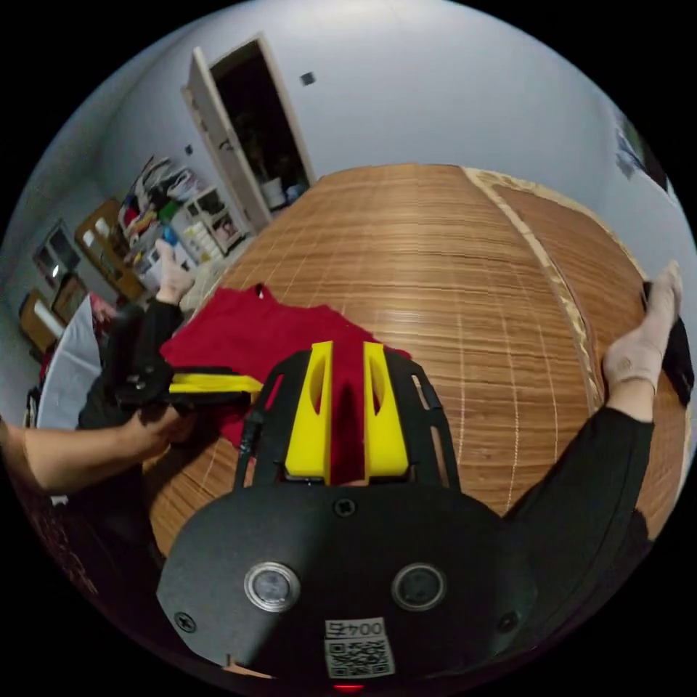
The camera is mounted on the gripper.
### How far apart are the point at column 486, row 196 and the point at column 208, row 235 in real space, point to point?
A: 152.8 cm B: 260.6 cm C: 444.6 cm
B

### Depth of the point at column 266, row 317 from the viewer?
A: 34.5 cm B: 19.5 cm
A

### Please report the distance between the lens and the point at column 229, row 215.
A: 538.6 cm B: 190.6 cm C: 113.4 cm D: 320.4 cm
B

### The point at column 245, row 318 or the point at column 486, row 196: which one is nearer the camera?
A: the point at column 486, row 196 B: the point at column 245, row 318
B

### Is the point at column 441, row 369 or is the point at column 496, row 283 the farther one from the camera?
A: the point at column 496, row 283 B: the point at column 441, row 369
A

